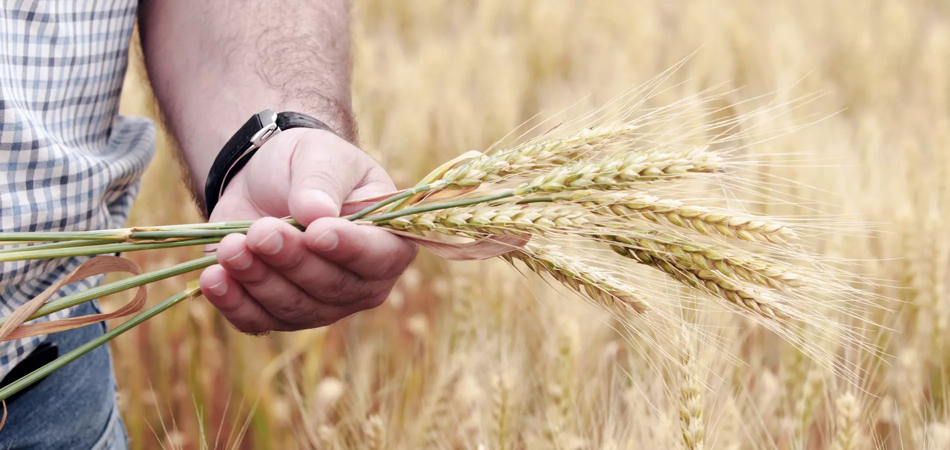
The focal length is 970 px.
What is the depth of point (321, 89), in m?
0.53
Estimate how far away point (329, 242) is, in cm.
40.2
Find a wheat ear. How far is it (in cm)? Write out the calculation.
Location: (684, 215)
Endpoints: (557, 198), (796, 236)
Size in the image = sqrt((796 - 557)^2 + (236 - 198)^2) = 242 px
True size: about 9.6 cm
Depth = focal length * true size / size in the image = 970 * 9.6 / 242 = 38.5 cm
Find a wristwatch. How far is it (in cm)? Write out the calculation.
Location: (250, 147)
Endpoints: (204, 186), (296, 112)
Size in the image = sqrt((296 - 204)^2 + (186 - 112)^2) = 118 px
True size: about 5.7 cm
Depth = focal length * true size / size in the image = 970 * 5.7 / 118 = 46.9 cm
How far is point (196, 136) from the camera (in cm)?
51.4
